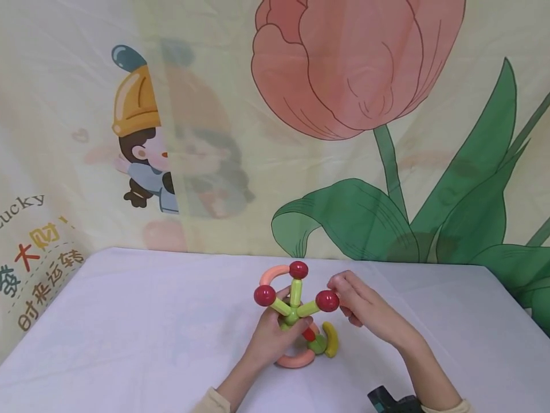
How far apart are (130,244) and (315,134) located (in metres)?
0.552

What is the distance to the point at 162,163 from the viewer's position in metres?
0.522

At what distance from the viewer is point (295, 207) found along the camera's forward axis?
58.2 cm

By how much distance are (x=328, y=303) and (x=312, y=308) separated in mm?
51

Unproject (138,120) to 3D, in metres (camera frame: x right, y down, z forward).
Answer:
(-0.244, -0.170, 0.472)

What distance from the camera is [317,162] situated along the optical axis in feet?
1.703

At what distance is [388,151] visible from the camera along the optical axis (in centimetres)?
50.4

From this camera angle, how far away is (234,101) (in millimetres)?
431

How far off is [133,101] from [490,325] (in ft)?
2.670

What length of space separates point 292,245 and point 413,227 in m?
0.279

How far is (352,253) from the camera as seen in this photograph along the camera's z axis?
683 millimetres

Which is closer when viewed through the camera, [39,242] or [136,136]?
[136,136]

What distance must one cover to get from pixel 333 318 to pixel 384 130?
1.323ft

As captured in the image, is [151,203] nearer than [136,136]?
No

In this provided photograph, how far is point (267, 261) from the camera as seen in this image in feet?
2.284

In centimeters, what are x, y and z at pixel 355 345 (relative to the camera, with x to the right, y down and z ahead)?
(14.7, 28.2, 50.0)

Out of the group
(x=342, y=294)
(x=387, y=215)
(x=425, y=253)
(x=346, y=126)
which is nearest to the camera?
(x=342, y=294)

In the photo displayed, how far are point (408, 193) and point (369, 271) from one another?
8.83 inches

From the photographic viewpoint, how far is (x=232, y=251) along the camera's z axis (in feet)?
2.263

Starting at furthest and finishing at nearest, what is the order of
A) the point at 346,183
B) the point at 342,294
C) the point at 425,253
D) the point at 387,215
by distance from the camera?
1. the point at 425,253
2. the point at 387,215
3. the point at 346,183
4. the point at 342,294

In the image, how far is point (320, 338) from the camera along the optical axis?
487mm

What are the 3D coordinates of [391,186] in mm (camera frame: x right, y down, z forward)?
(237, -45, 563)

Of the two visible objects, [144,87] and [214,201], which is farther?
[214,201]
